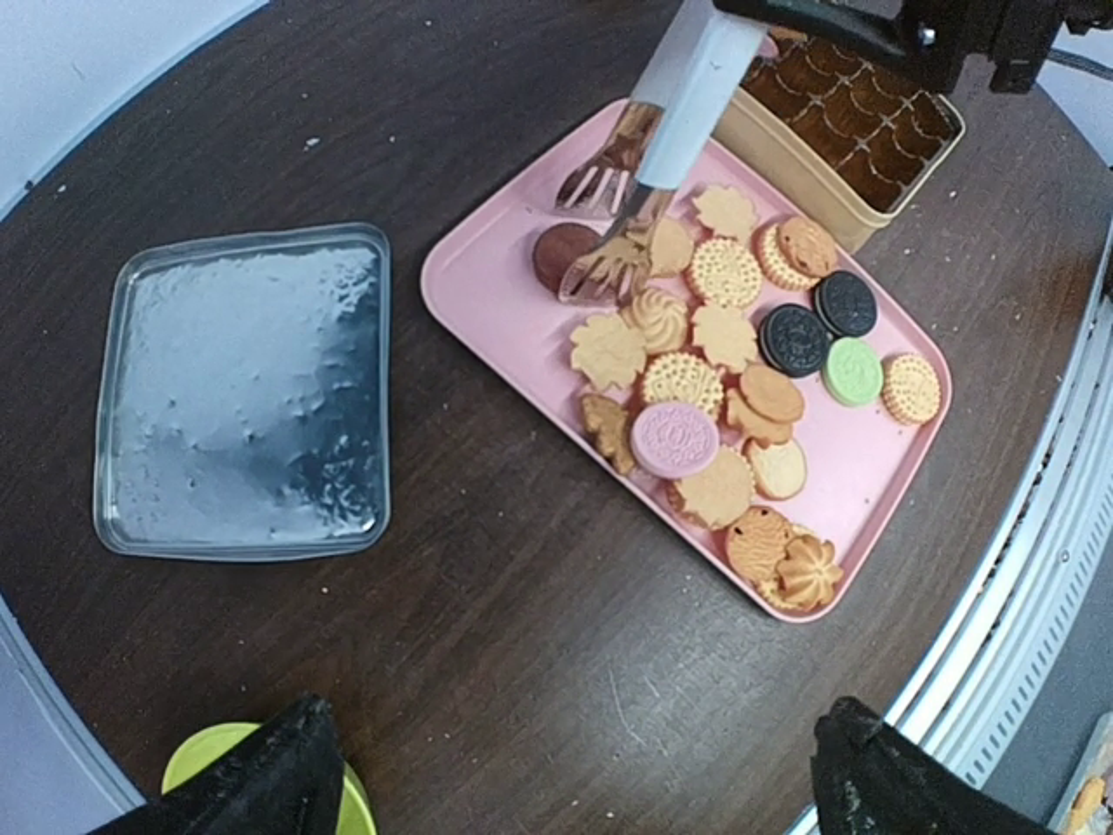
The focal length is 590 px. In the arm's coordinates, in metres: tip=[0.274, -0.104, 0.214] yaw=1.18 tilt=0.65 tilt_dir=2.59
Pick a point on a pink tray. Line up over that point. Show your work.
Pink tray: at (480, 287)
Spot straight below the gripper: (531, 624)
Offset right in the picture ≈ -0.032 m
Offset up in the picture ≈ 0.183 m
Picture right, in the arm's axes = (cos(yaw), sin(yaw)) = (cos(1.18), sin(1.18)) = (0.381, 0.925)
Picture up, in the arm's axes = (-sin(yaw), cos(yaw)) = (-0.925, 0.381)
Move = offset right × picture right + offset up × picture up = -0.032 × (0.381, 0.925) + 0.183 × (-0.925, 0.381) = (-0.181, 0.040) m
New position = tip + move = (0.274, -0.104) + (-0.181, 0.040) = (0.093, -0.064) m
Distance to move = √((-0.181)² + 0.040²) = 0.185 m
Lined up already (within 0.02 m)? 0.185 ≥ 0.02, so no
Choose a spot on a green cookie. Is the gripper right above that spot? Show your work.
Green cookie: at (853, 369)
Spot straight below the gripper: (531, 624)
Offset right in the picture ≈ 0.197 m
Offset up in the picture ≈ 0.146 m
Picture right, in the arm's axes = (cos(yaw), sin(yaw)) = (cos(1.18), sin(1.18)) = (0.381, 0.925)
Picture up, in the arm's axes = (-sin(yaw), cos(yaw)) = (-0.925, 0.381)
Move = offset right × picture right + offset up × picture up = 0.197 × (0.381, 0.925) + 0.146 × (-0.925, 0.381) = (-0.060, 0.238) m
New position = tip + move = (0.274, -0.104) + (-0.060, 0.238) = (0.214, 0.134) m
Distance to move = √((-0.060)² + 0.238²) = 0.245 m
Lined up (within 0.02 m)? 0.245 ≥ 0.02, so no
